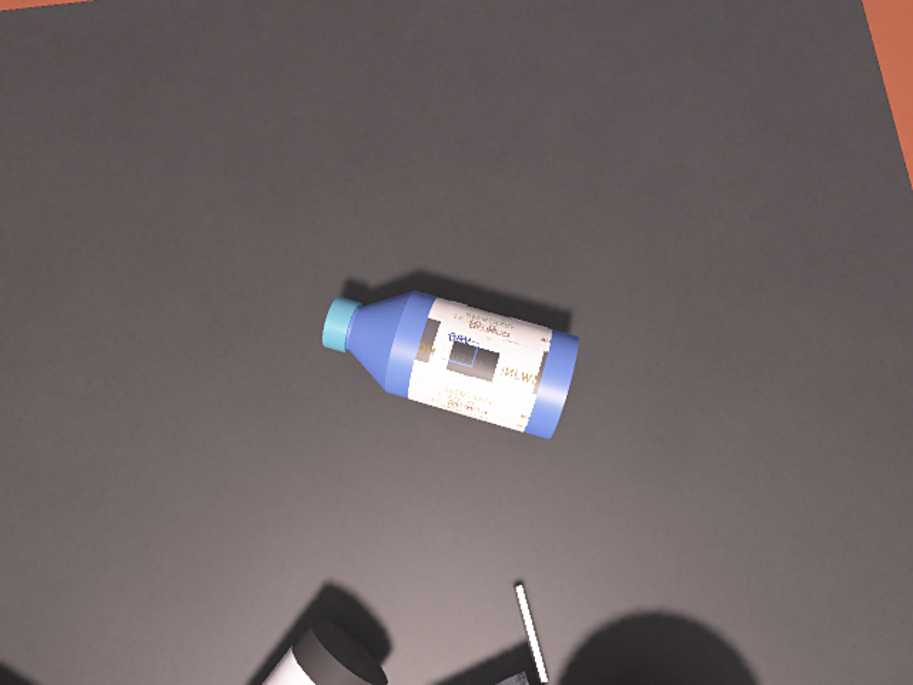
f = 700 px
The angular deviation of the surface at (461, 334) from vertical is 75 degrees.
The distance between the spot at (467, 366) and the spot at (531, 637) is 16 cm.
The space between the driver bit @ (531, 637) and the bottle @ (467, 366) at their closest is 8 cm.
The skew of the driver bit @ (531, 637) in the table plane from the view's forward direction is 13 degrees.
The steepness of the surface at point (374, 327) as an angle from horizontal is 32 degrees.
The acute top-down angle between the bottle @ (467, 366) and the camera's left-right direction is 16 degrees.
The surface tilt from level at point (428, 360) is 20 degrees.
